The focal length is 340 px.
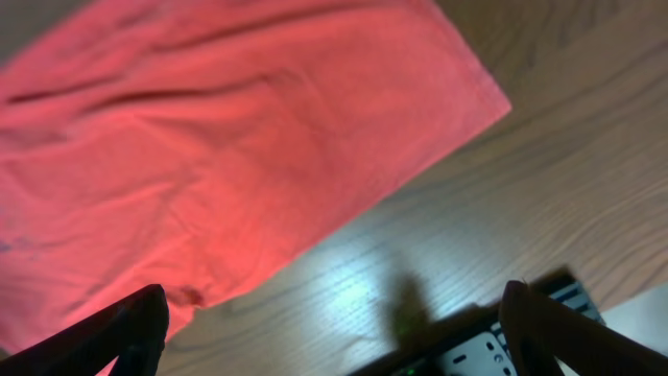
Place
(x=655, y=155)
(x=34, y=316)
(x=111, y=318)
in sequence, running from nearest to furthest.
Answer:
1. (x=111, y=318)
2. (x=655, y=155)
3. (x=34, y=316)

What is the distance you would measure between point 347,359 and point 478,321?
0.529 ft

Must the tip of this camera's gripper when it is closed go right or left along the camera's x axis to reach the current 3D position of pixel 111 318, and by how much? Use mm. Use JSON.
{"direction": "left", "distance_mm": 49}

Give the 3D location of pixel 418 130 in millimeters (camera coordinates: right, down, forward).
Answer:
(92, -60, 357)

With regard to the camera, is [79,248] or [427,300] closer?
[427,300]

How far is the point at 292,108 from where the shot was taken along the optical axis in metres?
0.368

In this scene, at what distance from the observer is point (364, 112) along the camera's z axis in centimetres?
36.0

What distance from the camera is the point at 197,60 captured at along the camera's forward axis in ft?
1.215

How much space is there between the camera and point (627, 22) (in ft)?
1.047

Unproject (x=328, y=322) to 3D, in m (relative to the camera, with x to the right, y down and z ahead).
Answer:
(-0.003, 0.163, 0.405)

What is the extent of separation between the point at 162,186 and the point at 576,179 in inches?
17.99

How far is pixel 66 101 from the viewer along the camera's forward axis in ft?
1.297

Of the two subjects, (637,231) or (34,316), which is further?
(34,316)

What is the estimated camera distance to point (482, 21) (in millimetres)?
333

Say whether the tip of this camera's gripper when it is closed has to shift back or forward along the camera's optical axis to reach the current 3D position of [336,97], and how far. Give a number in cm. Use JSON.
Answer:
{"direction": "forward", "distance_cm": 26.6}

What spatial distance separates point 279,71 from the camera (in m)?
0.363

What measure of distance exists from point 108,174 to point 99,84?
0.106 meters

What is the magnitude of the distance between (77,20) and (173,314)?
0.363m

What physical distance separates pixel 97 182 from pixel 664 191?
62.5cm

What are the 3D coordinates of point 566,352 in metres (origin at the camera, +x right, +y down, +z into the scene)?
(0.047, 0.033, 0.068)

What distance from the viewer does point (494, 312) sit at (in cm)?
37.9

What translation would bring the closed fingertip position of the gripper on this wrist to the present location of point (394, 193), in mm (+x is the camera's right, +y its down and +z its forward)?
(69, -27, 277)

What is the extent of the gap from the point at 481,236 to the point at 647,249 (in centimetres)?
16.7

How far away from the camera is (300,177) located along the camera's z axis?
38.0 centimetres

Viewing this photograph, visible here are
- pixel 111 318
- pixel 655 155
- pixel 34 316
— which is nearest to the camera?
pixel 111 318

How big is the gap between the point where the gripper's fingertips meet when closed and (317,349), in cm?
35.8
